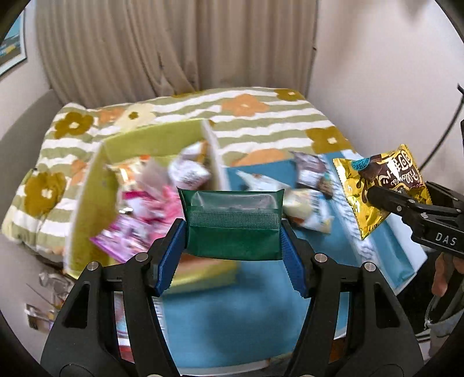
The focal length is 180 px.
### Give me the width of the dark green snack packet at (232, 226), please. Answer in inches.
Roughly 2.5in.

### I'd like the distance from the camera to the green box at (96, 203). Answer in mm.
About 258mm.

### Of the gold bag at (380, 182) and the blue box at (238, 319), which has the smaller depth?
the gold bag

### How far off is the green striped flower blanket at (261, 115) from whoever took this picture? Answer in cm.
Looks like 93.3cm.

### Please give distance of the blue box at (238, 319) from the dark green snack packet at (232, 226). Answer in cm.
Best guess: 21.6cm.

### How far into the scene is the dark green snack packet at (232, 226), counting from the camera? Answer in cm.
Its depth is about 11.2cm.

